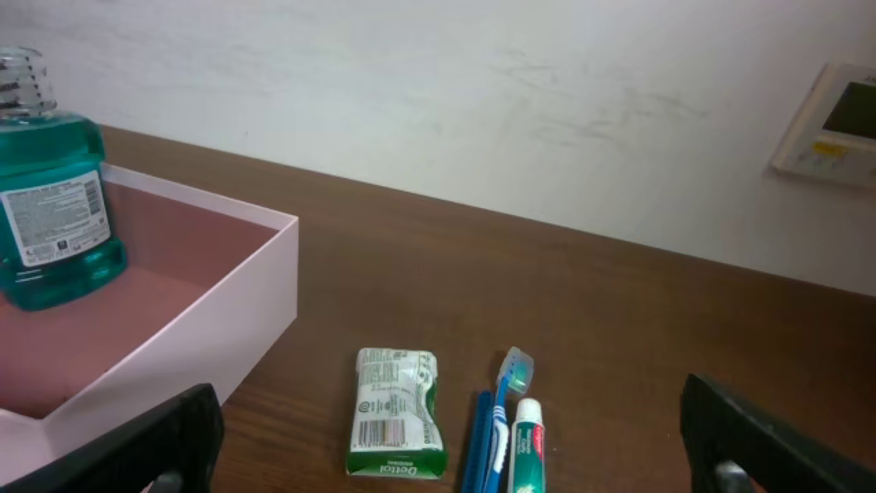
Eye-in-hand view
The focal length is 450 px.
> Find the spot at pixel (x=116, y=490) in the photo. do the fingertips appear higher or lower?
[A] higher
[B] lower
A
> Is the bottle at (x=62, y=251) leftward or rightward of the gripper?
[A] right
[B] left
B
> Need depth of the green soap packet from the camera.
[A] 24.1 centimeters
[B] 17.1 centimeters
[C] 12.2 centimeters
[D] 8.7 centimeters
A
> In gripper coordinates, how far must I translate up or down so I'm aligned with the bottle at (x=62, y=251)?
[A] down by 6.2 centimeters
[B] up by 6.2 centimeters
A
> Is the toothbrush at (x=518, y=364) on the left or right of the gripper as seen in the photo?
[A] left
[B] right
B
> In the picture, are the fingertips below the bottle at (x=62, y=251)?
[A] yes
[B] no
A
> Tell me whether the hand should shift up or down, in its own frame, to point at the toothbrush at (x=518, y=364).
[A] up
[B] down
B
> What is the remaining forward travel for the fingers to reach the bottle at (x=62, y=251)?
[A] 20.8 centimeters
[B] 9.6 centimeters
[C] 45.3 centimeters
A
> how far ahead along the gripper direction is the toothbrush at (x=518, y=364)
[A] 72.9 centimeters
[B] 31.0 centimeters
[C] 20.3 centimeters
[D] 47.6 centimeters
C
